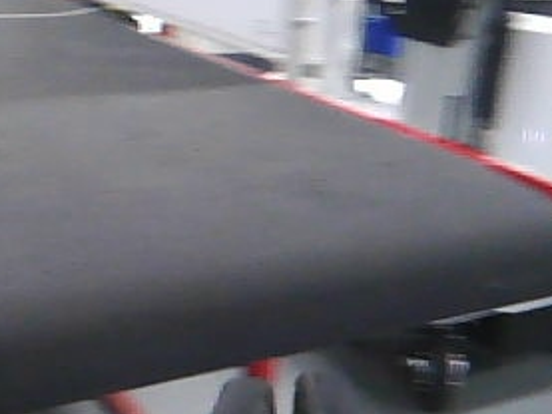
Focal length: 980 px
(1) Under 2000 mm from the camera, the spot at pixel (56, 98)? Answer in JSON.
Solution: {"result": true}
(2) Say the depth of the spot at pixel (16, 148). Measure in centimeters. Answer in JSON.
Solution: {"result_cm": 102.8}
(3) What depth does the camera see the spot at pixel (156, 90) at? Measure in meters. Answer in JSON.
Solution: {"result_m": 1.324}
